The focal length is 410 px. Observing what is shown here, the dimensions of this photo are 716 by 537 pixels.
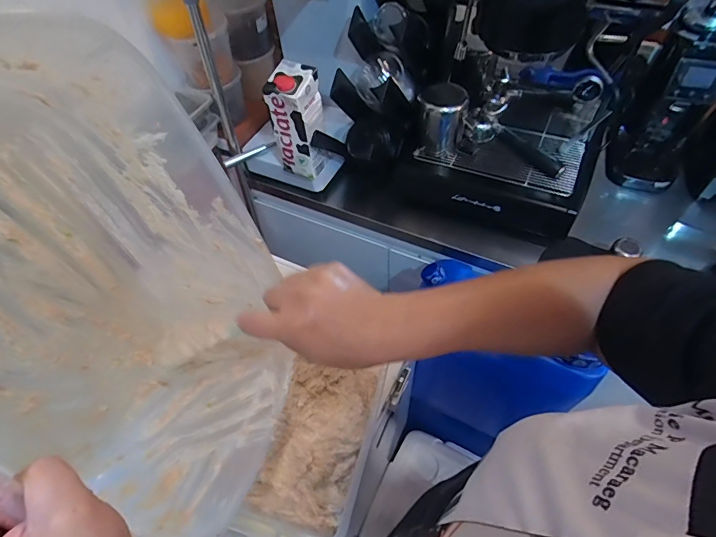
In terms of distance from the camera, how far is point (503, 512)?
0.244 metres

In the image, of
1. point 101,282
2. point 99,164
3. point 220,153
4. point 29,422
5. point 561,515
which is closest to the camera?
point 561,515

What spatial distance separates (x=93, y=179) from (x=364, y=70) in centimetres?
55.7

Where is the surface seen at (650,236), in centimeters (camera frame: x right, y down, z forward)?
(57.2, -6.3, 82.8)

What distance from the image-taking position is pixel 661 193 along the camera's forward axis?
83.4 centimetres

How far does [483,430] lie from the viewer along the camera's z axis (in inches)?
36.22

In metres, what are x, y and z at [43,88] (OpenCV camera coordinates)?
(-0.237, -0.135, 0.299)

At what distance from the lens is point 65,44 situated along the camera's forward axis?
0.848 feet

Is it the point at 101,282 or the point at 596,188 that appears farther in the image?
the point at 596,188

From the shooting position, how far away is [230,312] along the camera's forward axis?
1.494ft

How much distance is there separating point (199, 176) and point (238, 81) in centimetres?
59.4

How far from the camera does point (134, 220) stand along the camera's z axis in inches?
15.77

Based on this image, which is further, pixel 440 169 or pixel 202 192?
pixel 440 169

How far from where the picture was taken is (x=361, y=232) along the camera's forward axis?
92.5 cm

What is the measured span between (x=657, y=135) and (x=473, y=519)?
0.916 metres

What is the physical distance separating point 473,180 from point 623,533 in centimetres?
65.3

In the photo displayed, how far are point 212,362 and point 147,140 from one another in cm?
24.3

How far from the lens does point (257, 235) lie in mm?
390

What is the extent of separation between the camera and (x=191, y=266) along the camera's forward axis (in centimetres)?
42.7

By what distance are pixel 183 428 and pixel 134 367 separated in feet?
0.266

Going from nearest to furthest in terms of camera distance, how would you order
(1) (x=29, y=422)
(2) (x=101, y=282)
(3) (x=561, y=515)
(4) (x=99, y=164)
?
(3) (x=561, y=515) → (1) (x=29, y=422) → (4) (x=99, y=164) → (2) (x=101, y=282)

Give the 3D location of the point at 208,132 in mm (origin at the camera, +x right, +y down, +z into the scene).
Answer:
(-319, -288, 858)

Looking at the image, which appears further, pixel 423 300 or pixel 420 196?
pixel 420 196
